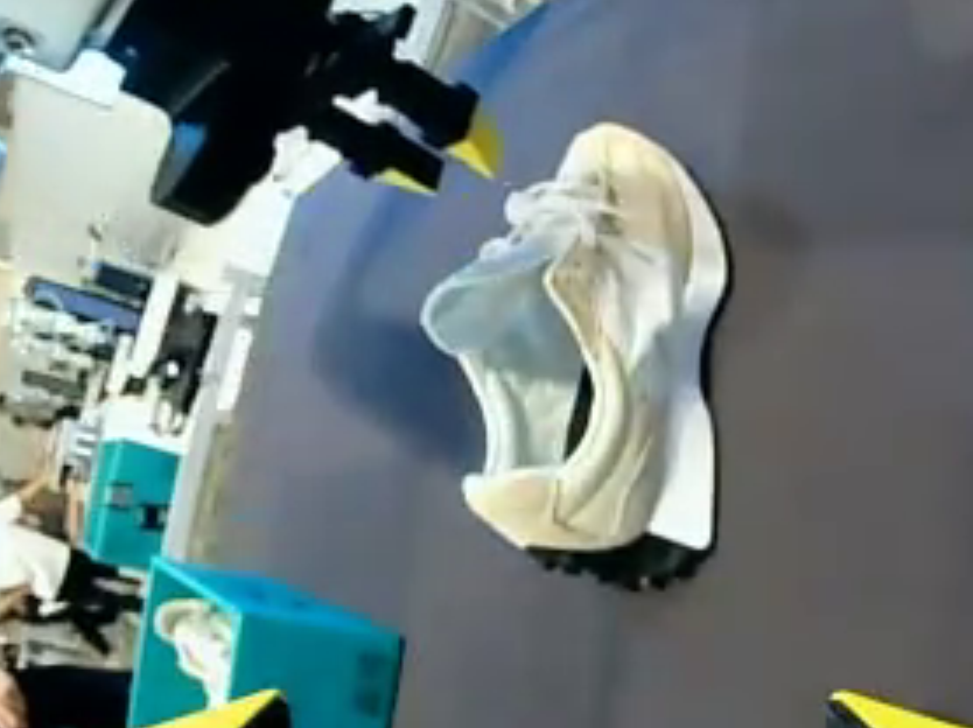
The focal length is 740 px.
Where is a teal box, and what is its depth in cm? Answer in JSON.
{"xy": [134, 477], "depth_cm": 145.2}
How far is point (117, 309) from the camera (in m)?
4.450
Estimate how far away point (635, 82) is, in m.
0.538
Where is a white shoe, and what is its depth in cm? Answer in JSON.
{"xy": [593, 302], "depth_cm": 36.0}
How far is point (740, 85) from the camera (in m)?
0.449
